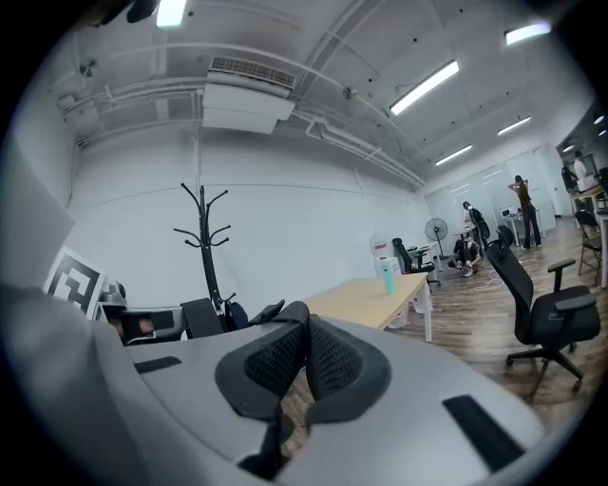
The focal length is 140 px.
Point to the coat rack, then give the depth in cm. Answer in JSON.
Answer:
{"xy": [205, 248], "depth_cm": 80.5}

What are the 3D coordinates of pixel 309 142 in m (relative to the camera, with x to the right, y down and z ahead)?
(0.056, -2.031, 2.564)

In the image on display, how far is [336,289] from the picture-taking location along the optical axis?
1.78m

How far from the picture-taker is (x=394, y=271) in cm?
224.9

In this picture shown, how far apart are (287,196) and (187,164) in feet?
4.64

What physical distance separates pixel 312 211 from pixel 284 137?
5.147 feet

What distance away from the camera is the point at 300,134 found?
8.287 feet

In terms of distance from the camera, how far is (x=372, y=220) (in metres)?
2.77

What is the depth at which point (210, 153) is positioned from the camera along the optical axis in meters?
1.58

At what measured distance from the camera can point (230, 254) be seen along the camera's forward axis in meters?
1.41

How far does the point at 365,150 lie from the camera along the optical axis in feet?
8.40

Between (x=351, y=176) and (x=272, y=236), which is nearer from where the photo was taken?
(x=272, y=236)

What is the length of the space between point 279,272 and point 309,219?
0.86m

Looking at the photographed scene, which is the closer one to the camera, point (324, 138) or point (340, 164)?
point (324, 138)

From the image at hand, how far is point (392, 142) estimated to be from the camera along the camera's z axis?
343.1 cm

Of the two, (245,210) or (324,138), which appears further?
(324,138)

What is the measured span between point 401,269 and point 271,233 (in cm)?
275.4

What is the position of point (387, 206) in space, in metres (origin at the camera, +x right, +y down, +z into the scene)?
(2.009, -0.926, 3.271)
